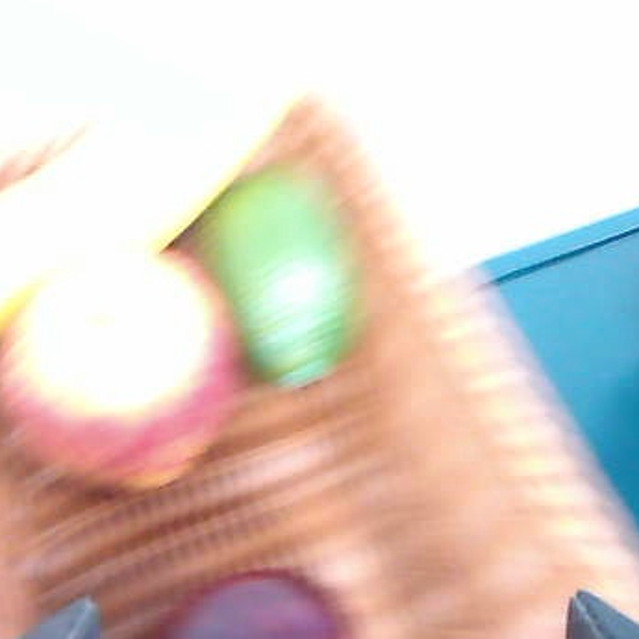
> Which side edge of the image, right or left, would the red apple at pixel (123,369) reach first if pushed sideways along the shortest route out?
Left
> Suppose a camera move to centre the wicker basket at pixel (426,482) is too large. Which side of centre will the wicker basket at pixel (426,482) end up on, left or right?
Left
